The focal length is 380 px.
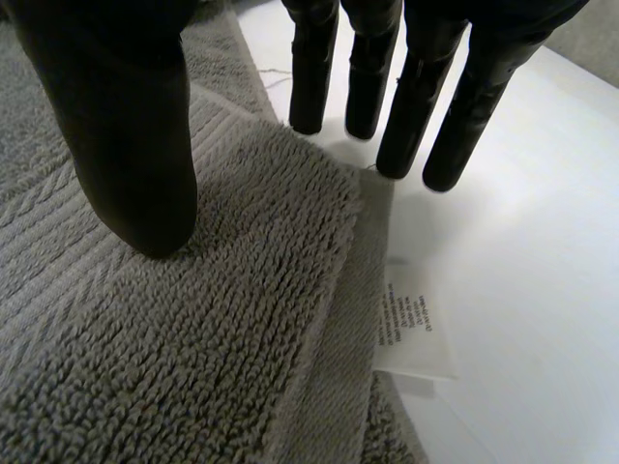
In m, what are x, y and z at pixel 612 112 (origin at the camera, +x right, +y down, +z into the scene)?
(0.309, -0.117, 0.381)

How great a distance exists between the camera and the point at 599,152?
289 millimetres

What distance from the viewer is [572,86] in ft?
1.352

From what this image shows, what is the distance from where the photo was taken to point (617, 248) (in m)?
0.205

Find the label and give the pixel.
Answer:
[410,324]

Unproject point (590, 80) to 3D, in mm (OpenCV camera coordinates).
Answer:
(343, -179, 455)

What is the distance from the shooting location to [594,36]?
47.9cm

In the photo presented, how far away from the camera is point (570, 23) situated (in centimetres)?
49.2

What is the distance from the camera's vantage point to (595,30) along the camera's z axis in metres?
0.476

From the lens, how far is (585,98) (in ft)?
1.296

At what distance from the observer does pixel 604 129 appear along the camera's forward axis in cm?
33.3
